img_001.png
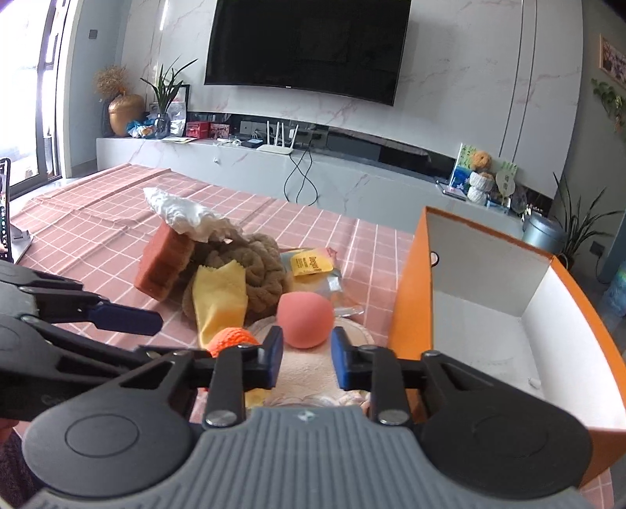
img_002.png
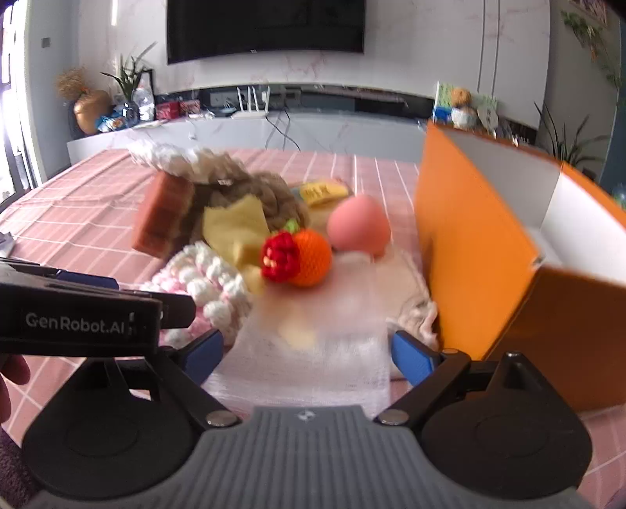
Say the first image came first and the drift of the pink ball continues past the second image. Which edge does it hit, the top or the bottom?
the top

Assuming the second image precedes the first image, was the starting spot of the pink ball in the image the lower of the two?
no

